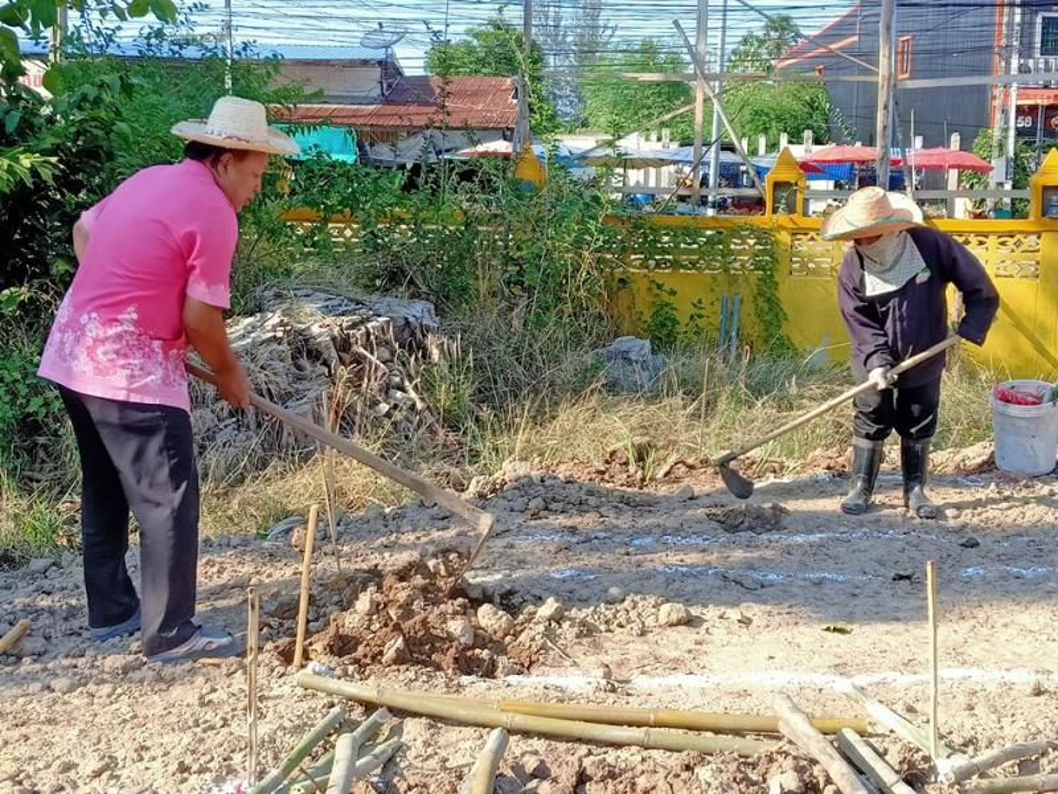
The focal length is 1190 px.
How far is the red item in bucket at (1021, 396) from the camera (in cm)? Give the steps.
Opposite edges: (993, 393), (1043, 401)
True size ≈ 28.4 cm
Size in pixels = √((1043 − 993)² + (401 − 393)²) = 51 px
Distance = focal length × true size ÷ size in pixels = 1190 × 28.4 ÷ 51 = 662.7 cm
